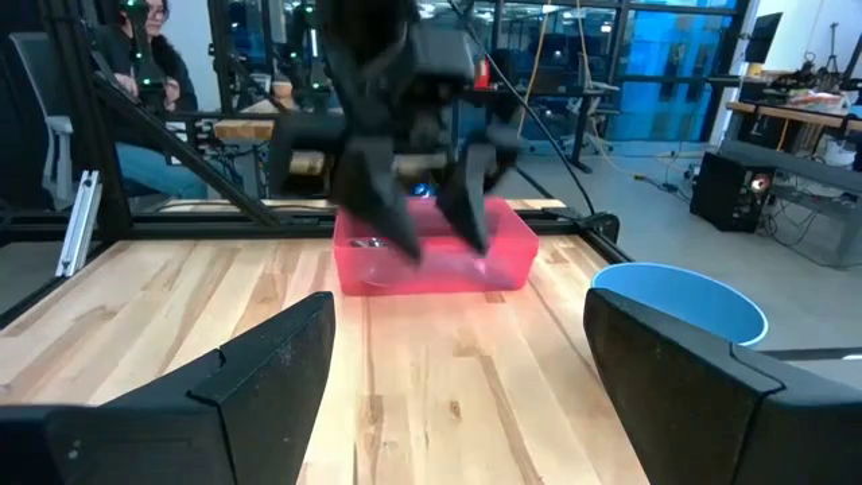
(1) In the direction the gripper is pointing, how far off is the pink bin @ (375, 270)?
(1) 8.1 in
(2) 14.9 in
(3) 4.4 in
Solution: 2
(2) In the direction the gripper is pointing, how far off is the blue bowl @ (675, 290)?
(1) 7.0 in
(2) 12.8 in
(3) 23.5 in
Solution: 2
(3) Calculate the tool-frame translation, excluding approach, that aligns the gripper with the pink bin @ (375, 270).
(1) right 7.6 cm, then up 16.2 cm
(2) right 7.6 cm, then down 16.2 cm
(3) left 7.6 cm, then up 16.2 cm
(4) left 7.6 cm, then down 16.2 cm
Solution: 4
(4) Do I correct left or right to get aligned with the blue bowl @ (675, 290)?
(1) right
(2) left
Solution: 1
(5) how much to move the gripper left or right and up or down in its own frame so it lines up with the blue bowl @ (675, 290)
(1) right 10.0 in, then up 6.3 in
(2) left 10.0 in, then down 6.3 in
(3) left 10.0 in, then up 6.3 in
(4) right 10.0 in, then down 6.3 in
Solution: 4
